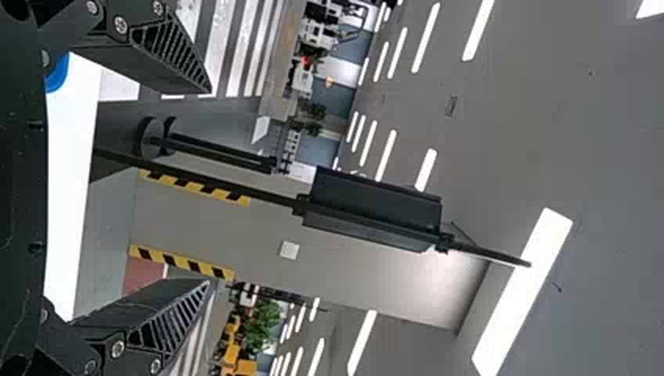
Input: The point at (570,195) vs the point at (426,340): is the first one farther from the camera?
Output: No
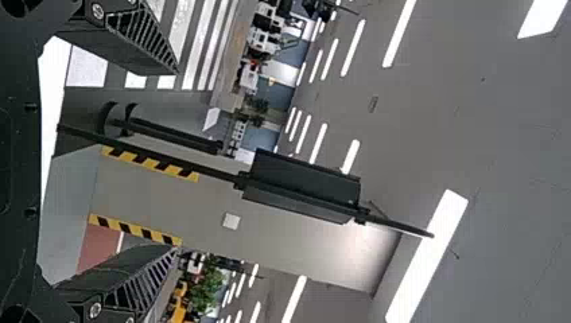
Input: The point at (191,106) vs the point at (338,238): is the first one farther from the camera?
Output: Yes
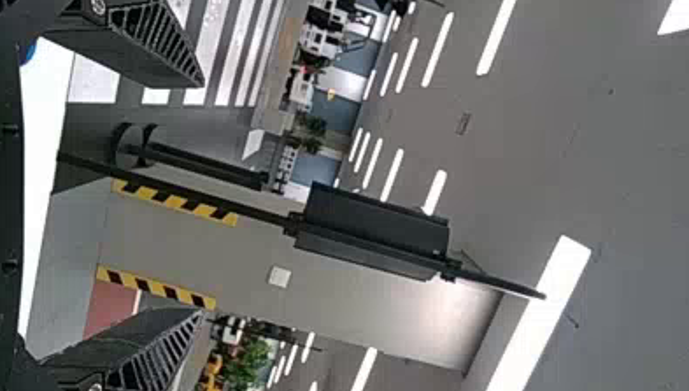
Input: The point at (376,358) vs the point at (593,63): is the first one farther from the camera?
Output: Yes
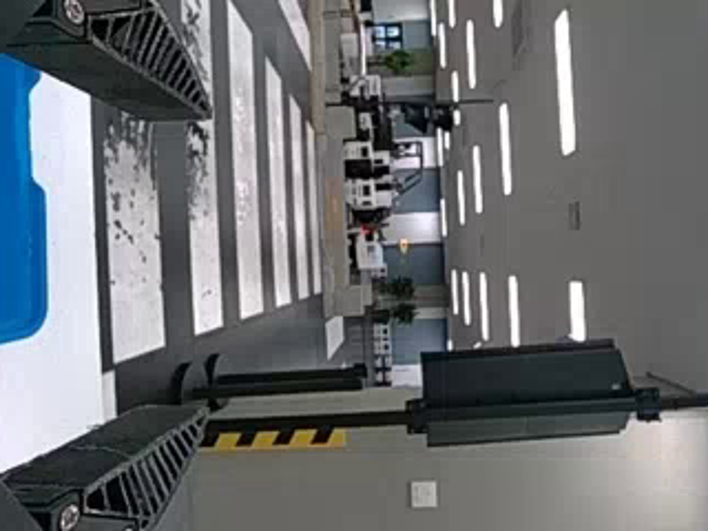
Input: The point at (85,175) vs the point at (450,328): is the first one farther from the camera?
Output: No
